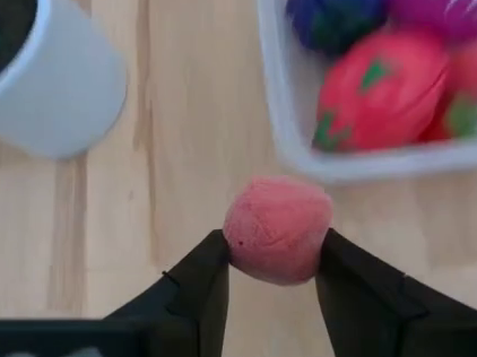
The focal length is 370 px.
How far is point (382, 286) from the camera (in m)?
0.07
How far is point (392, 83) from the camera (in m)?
0.15
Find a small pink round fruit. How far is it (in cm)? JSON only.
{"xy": [278, 227], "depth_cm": 9.2}
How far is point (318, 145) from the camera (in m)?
0.17
